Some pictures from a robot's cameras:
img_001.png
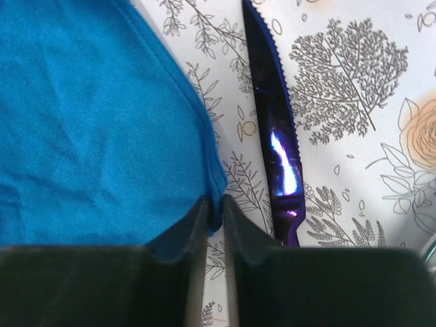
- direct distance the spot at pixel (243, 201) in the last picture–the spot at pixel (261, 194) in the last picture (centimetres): 1.0
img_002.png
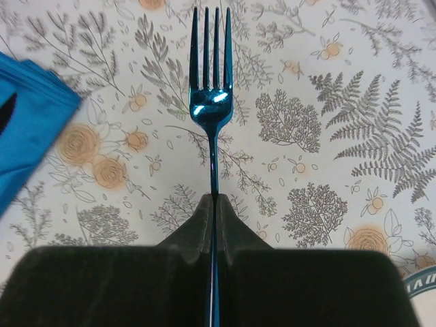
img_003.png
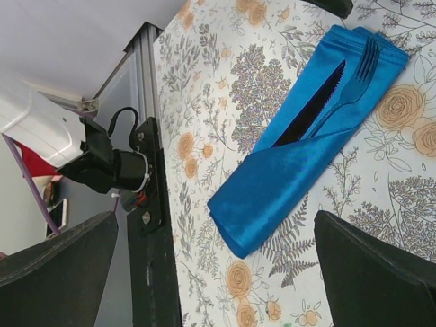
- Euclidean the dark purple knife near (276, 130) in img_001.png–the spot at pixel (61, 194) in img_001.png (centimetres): 12.7
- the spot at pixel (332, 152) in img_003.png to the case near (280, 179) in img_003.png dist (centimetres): 5.5
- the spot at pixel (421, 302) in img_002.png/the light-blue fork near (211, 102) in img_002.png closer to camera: light-blue fork near (211, 102) in img_002.png
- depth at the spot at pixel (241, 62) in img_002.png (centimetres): 25.7
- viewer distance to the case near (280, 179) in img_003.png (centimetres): 34.7
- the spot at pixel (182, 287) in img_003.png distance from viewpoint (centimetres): 46.3
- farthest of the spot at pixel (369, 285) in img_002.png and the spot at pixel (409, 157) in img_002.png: spot at pixel (409, 157) in img_002.png
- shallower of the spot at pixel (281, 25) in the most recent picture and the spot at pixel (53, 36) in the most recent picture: spot at pixel (281, 25) in the most recent picture
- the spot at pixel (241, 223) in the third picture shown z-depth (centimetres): 37.0
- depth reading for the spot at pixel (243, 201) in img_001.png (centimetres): 15.2
